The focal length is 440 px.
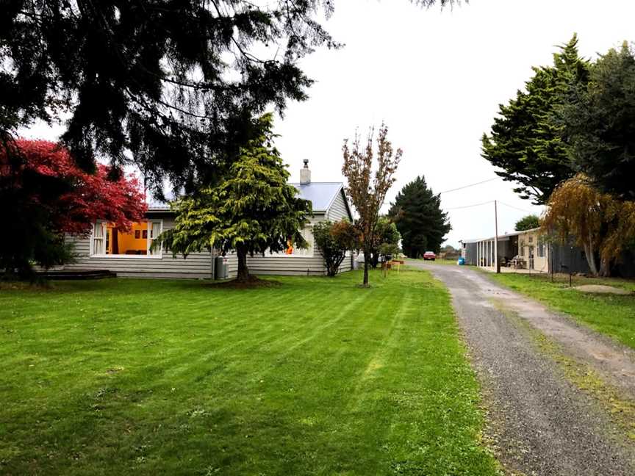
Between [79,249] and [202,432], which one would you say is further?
[79,249]

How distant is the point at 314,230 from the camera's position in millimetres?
19531

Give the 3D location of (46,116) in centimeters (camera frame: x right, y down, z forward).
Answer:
(-223, -100, 359)

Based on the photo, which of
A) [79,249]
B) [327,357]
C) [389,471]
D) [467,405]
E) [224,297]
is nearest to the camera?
[389,471]

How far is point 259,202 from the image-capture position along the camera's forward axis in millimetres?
13805

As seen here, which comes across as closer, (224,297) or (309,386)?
(309,386)

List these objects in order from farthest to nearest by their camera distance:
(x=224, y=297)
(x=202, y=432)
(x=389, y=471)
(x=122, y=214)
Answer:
(x=122, y=214), (x=224, y=297), (x=202, y=432), (x=389, y=471)

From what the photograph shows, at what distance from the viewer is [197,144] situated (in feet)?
12.6

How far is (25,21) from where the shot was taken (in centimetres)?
324

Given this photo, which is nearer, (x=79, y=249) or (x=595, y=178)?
(x=595, y=178)

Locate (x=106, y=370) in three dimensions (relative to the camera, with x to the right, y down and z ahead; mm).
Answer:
(-2473, 1552, 5105)

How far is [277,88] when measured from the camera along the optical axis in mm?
3846

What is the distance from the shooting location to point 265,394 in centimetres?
443

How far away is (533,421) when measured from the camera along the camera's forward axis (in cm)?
385

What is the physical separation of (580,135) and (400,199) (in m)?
54.5

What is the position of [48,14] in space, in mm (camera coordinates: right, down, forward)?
(-2024, -1686, 3287)

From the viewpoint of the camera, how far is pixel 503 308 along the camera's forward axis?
35.9ft

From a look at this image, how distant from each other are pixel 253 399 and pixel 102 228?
18.1 metres

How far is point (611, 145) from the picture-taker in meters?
11.6

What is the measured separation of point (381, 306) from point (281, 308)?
8.02 ft

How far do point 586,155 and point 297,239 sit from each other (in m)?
9.07

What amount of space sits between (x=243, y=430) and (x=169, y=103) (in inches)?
111

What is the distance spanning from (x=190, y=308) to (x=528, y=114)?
78.6ft
